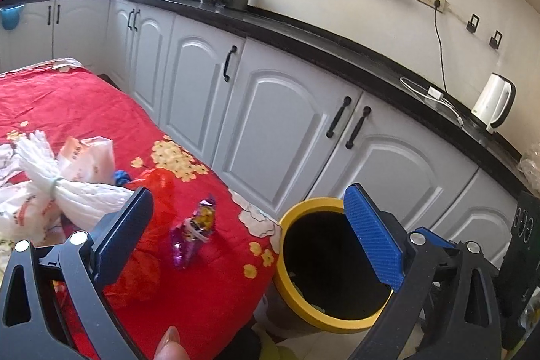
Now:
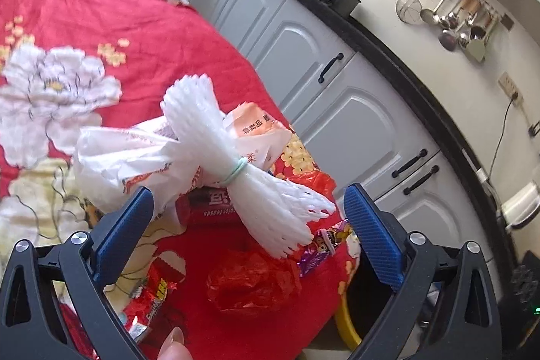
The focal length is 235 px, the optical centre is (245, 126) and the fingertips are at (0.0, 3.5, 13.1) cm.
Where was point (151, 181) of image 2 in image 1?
[30, 212]
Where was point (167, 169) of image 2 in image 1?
[30, 200]
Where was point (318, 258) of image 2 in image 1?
[191, 247]
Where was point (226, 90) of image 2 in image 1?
[104, 129]
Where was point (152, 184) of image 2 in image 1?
[34, 213]
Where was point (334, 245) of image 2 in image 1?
[200, 230]
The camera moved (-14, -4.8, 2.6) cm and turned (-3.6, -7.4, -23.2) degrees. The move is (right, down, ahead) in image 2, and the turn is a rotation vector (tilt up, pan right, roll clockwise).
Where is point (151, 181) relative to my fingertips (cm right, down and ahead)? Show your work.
Same point in image 1: (30, 212)
Lens distortion: too large to triangulate
Depth ≈ 14.0 cm
Right of the camera ≈ -6.1 cm
Down from the camera ≈ 3.6 cm
Offset = (right, down, depth) - fingertips = (-6.1, 3.6, 14.0) - (0.0, 3.5, 13.1) = (-6.1, 0.1, 0.9) cm
Between the fingers? no
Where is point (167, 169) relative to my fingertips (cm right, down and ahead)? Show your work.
Same point in image 1: (30, 200)
Lens distortion: too large to triangulate
Depth ≈ 14.1 cm
Right of the camera ≈ -4.9 cm
Down from the camera ≈ 2.7 cm
Offset = (right, down, depth) - fingertips = (-4.9, 2.7, 14.1) - (0.0, 3.5, 13.1) = (-4.9, -0.8, 1.0) cm
Between the fingers? maybe
